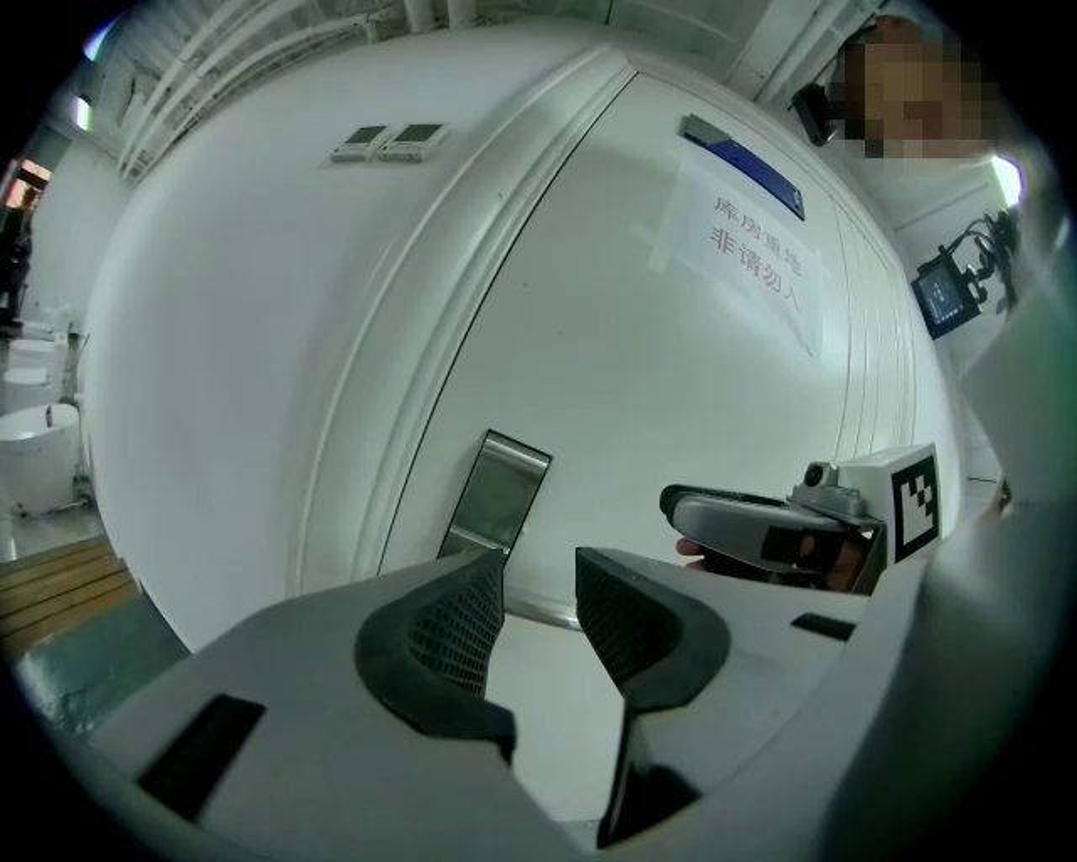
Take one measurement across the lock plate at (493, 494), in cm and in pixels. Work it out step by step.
Physical span ≈ 6.7 cm
Edges: (463, 492), (525, 516)
Span in the image = √((525 − 463)² + (516 − 492)²) = 66 px
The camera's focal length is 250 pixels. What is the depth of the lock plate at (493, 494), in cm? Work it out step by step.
Distance from the camera = focal length × physical span ÷ span in the image = 250 × 6.7 ÷ 66 = 25.4 cm
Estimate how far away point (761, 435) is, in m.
0.259
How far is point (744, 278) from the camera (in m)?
0.253
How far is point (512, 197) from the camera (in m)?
0.234
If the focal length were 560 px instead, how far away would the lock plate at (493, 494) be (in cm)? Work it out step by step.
Distance from the camera = focal length × physical span ÷ span in the image = 560 × 6.7 ÷ 66 = 56.8 cm
